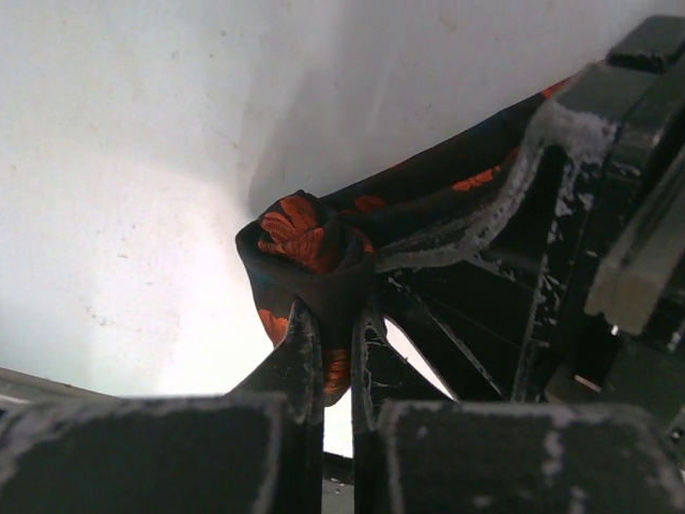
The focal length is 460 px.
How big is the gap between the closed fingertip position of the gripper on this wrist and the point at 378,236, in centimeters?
2.8

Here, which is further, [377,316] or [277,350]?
[377,316]

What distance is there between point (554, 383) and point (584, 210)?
38mm

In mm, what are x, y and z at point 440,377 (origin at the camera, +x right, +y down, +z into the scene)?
(31, 38, 144)

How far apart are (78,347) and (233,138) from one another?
0.426 feet

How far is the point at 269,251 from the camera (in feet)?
0.47

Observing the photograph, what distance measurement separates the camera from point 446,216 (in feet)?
0.49

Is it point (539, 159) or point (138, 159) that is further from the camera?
point (138, 159)

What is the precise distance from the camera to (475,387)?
0.13m

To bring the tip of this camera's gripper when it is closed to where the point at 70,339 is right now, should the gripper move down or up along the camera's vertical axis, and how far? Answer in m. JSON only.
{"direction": "down", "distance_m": 0.021}

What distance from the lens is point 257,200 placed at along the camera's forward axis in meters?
0.18

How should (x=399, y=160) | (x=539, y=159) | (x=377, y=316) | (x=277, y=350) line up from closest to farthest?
(x=539, y=159)
(x=277, y=350)
(x=377, y=316)
(x=399, y=160)

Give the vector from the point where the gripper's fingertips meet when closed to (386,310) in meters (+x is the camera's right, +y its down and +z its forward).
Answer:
(0.015, 0.000, 0.005)

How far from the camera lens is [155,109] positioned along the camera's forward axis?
0.529 feet

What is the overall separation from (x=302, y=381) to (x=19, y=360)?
20.5 cm

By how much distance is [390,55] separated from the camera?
14.9 cm

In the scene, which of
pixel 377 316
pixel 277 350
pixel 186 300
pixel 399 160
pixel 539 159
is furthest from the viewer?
pixel 186 300

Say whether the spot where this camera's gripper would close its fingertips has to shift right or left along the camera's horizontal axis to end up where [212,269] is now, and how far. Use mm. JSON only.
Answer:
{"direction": "left", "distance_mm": 54}

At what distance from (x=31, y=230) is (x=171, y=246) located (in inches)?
2.26

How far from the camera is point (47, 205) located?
0.18 meters

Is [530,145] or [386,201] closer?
[530,145]

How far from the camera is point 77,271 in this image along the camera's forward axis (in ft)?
0.64

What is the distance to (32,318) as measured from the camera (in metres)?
0.21

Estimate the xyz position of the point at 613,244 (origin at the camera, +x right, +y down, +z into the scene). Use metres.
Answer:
(0.042, -0.002, 0.070)

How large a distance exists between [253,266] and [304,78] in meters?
0.07

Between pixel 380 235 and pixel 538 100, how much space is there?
0.07m

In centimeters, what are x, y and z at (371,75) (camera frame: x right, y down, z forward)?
(1.0, -6.0, 15.2)
